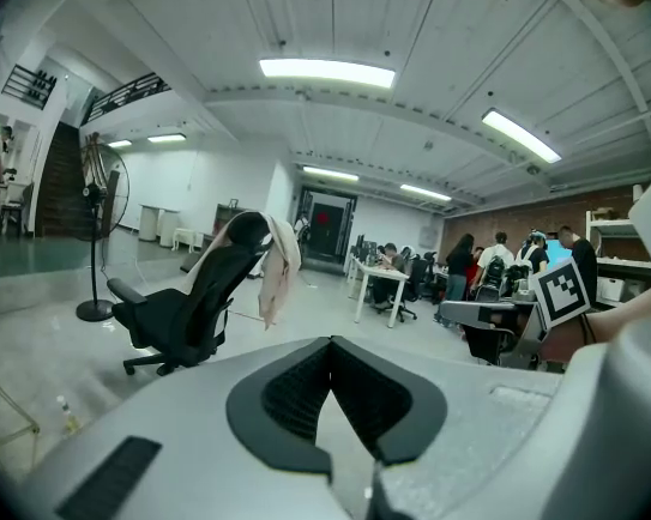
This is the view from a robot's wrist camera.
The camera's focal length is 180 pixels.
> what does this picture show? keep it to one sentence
a wide view of a bright workshop or office space with a dark gripper in the foreground, an office chair with a pale cloth draped over it, a standing fan, and a group of people gathered on the right.
> How far into the scene is the garment at <275, 274>, counting from the camera?
approx. 0.76m
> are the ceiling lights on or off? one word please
on
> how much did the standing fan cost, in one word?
unknown
